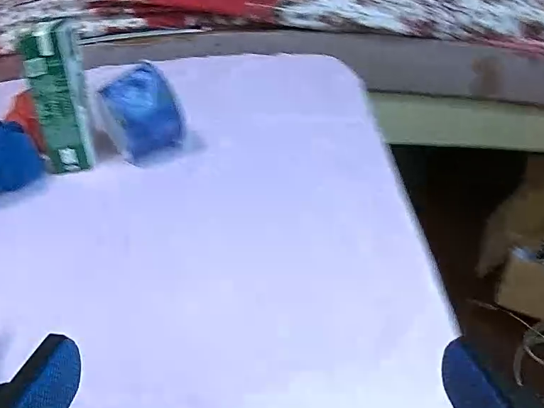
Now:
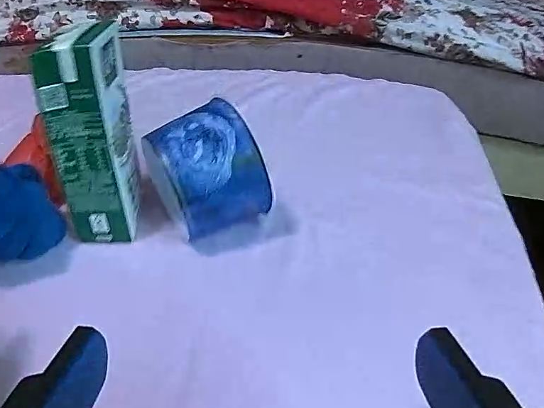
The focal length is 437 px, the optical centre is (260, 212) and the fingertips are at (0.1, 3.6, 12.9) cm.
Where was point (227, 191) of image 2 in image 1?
[153, 119]
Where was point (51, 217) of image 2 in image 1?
[33, 157]
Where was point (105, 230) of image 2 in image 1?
[72, 161]
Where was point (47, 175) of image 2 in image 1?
[29, 128]
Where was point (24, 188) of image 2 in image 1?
[13, 138]
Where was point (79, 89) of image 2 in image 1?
[53, 59]
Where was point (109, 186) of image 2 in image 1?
[74, 126]
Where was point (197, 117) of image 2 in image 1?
[131, 74]
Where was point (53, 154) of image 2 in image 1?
[35, 107]
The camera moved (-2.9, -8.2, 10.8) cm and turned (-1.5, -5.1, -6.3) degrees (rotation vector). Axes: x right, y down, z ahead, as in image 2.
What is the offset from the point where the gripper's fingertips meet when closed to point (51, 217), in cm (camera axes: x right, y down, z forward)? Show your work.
Same point in image 1: (33, 157)
Lens distortion: too large to triangulate
Depth ≈ 25.6 cm
Right of the camera ≈ -13.3 cm
Down from the camera ≈ 0.3 cm
From the fingertips = (right, down, depth) - fingertips = (-13.3, 0.3, 25.6) - (0.1, 3.6, 12.9) = (-13.4, -3.3, 12.7) cm
Between the fingers? no
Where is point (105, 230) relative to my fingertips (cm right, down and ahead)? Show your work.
Same point in image 1: (72, 161)
Lens distortion: too large to triangulate
Depth ≈ 26.3 cm
Right of the camera ≈ -9.7 cm
Down from the camera ≈ 1.1 cm
From the fingertips = (right, down, depth) - fingertips = (-9.7, 1.1, 26.3) - (0.1, 3.6, 12.9) = (-9.8, -2.5, 13.4) cm
Between the fingers? no
